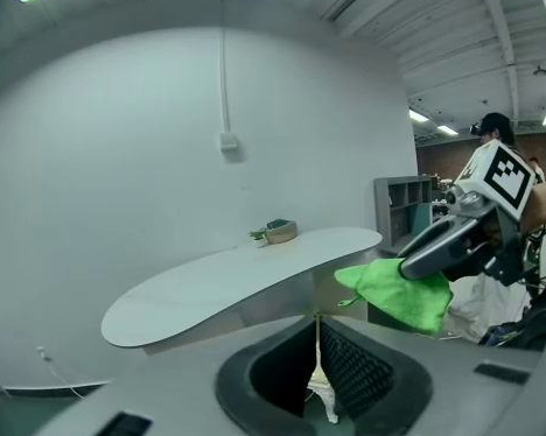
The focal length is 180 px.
[request] What's the camera's distance to the spot at <320, 226>, in cm? Format: JSON
[reply] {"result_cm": 120}
[request] Tell me the distance between the camera and the spot at <385, 91>. [cm] Format: JSON
[reply] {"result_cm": 138}
[request] How far is the spot at <410, 183> beyond the spot at <237, 204> as seen from the camera, in cm? Format: JSON
[reply] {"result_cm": 36}
[request] Tell me the distance between the spot at <385, 91> and the spot at <375, 314>. [cm] Format: JSON
[reply] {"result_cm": 210}
[request] Compute the depth of the spot at <158, 290> in camera coordinates. [cm] Format: JSON
[reply] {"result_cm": 62}
[request] In this picture, how far from the camera is the spot at <375, 314>, in cm? Format: JSON
[reply] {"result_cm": 87}
